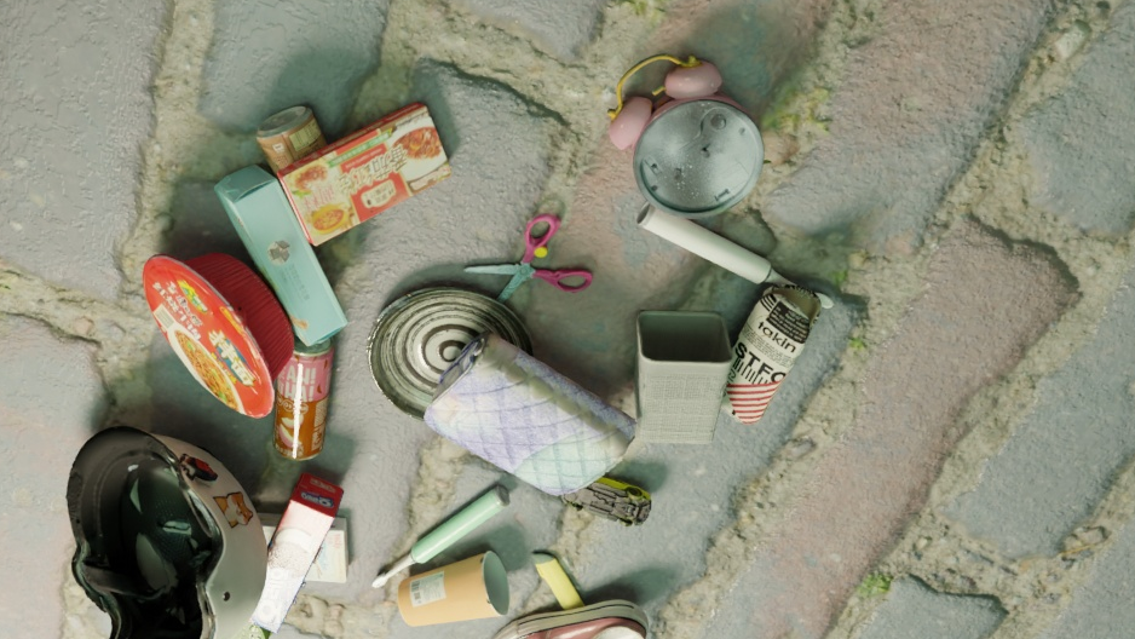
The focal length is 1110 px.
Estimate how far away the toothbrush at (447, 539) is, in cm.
133.2
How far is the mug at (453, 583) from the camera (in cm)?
134.7
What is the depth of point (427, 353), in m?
1.17
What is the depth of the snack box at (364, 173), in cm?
103.9
